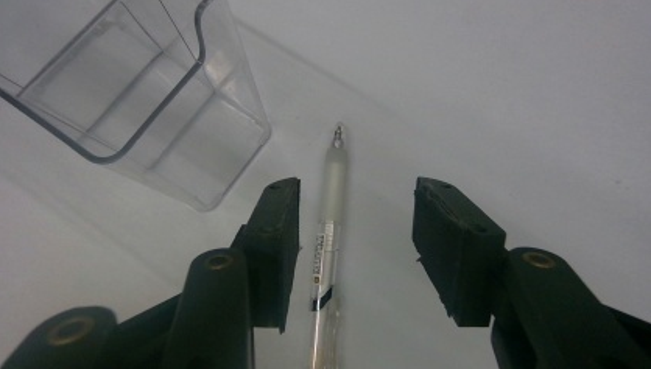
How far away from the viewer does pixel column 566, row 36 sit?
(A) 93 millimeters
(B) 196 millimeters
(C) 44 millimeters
B
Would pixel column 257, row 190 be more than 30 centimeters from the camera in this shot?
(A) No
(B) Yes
A
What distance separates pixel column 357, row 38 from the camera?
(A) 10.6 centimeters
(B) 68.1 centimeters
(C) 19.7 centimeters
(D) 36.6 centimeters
C
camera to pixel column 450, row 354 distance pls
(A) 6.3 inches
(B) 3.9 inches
A
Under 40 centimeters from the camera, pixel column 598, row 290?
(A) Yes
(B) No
A
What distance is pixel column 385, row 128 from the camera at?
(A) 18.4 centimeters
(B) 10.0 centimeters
A
